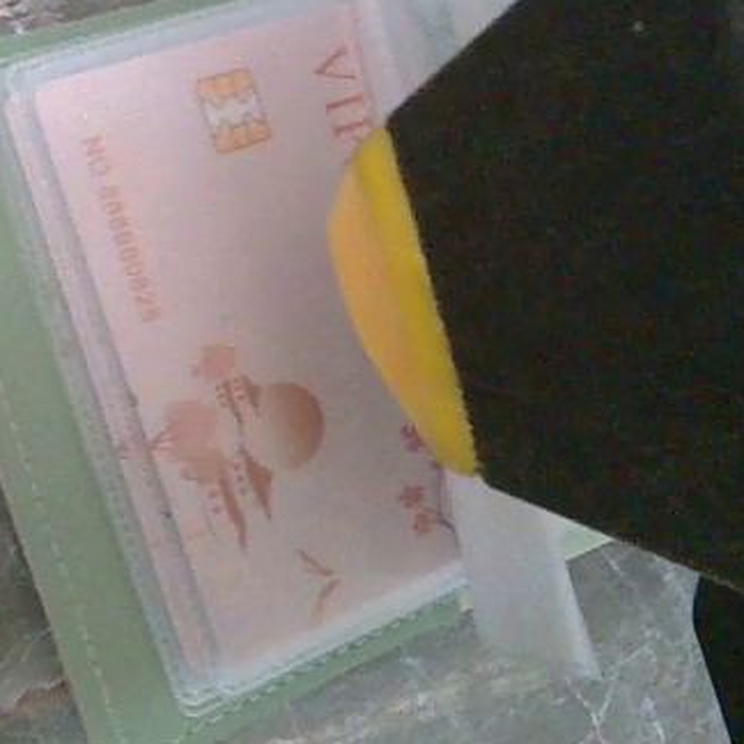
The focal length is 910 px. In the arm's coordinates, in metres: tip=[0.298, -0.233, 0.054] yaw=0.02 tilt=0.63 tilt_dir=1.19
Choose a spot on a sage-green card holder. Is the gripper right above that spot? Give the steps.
Sage-green card holder: pixel (12, 446)
Where the gripper would land: (187, 516)
Error right in the picture: about -0.025 m
Error up in the picture: about 0.009 m
Picture right, in the arm's axes = (cos(yaw), sin(yaw)) = (cos(0.02), sin(0.02)) = (1.000, 0.020)
Picture up, in the arm's axes = (-sin(yaw), cos(yaw)) = (-0.020, 1.000)
Move = error right * picture right + error up * picture up = -0.025 * (1.000, 0.020) + 0.009 * (-0.020, 1.000) = (-0.025, 0.008) m
Target = tip + move = (0.298, -0.233) + (-0.025, 0.008) = (0.273, -0.225) m
Distance to move = sqrt((-0.025)^2 + 0.008^2) = 0.026 m
Lined up (within 0.02 m)? 0.026 >= 0.02, so no
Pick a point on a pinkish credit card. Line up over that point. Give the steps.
Pinkish credit card: pixel (207, 285)
Where the gripper would land: (187, 516)
Error right in the picture: about 0.003 m
Error up in the picture: about 0.033 m
Picture right, in the arm's axes = (cos(yaw), sin(yaw)) = (cos(0.02), sin(0.02)) = (1.000, 0.020)
Picture up, in the arm's axes = (-sin(yaw), cos(yaw)) = (-0.020, 1.000)
Move = error right * picture right + error up * picture up = 0.003 * (1.000, 0.020) + 0.033 * (-0.020, 1.000) = (0.002, 0.033) m
Target = tip + move = (0.298, -0.233) + (0.002, 0.033) = (0.300, -0.200) m
Distance to move = sqrt(0.002^2 + 0.033^2) = 0.033 m
Already lined up (within 0.02 m)? 0.033 >= 0.02, so no
